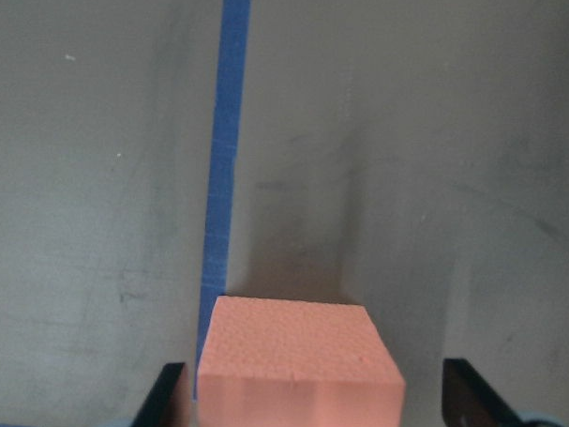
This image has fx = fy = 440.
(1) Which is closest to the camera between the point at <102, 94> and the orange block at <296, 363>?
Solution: The orange block at <296, 363> is the nearer one.
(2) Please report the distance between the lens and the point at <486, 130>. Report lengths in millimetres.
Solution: That's 168 millimetres.
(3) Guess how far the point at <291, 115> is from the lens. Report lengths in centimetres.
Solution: I'd estimate 16.6 centimetres.
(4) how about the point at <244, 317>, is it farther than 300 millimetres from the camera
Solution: No.
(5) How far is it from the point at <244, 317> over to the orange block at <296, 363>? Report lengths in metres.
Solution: Somewhere around 0.036 metres.
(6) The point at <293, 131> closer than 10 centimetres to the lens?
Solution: No.
